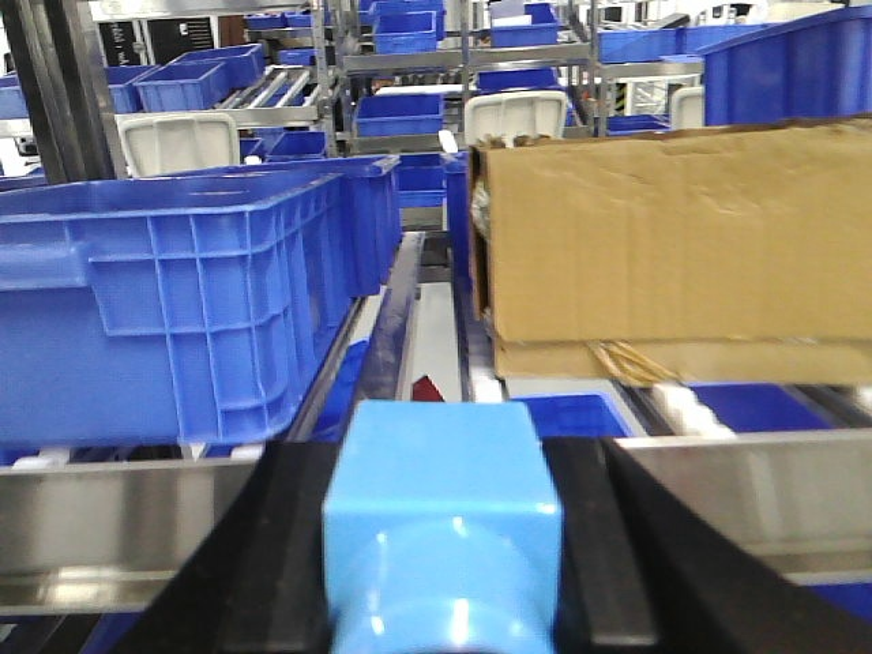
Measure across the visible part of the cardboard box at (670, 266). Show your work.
Actual size ~ 19.1 cm
Opposite edges: (670, 135), (670, 379)
Size in the image = 379 - 135 = 244 px
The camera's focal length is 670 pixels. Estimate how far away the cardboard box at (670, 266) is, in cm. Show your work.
Depth = focal length * actual size / size in the image = 670 * 19.1 / 244 = 52.4 cm
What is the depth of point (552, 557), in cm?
8.7
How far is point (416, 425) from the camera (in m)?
0.104
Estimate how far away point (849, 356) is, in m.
0.532
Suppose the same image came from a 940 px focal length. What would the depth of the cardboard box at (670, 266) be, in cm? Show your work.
Depth = focal length * actual size / size in the image = 940 * 19.1 / 244 = 73.6 cm
